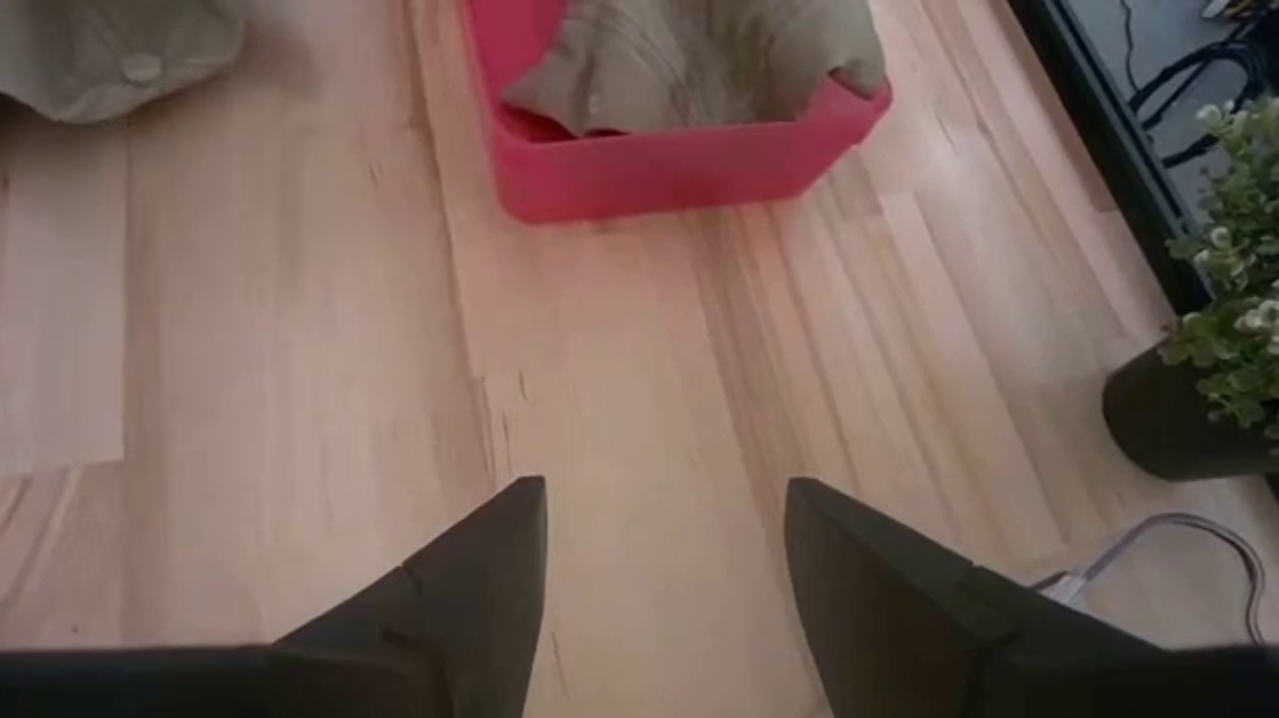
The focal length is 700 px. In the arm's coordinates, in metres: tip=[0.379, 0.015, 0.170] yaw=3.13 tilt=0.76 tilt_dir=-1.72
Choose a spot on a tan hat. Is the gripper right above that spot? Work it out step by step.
Tan hat: pixel (659, 65)
Going straight down, the gripper lands at: (573, 608)
Gap right in the picture ~ 0.022 m
Gap up in the picture ~ 0.206 m
Picture right, in the arm's axes = (cos(yaw), sin(yaw)) = (cos(3.13), sin(3.13)) = (-1.000, 0.012)
Picture up, in the arm's axes = (-sin(yaw), cos(yaw)) = (-0.012, -1.000)
Move = gap right * picture right + gap up * picture up = 0.022 * (-1.000, 0.012) + 0.206 * (-0.012, -1.000) = (-0.024, -0.206) m
New position = tip + move = (0.379, 0.015) + (-0.024, -0.206) = (0.355, -0.191) m
Length of the move = sqrt((-0.024)**2 + (-0.206)**2) = 0.207 m
Lined up (within 0.02 m)? 0.207 >= 0.02, so no
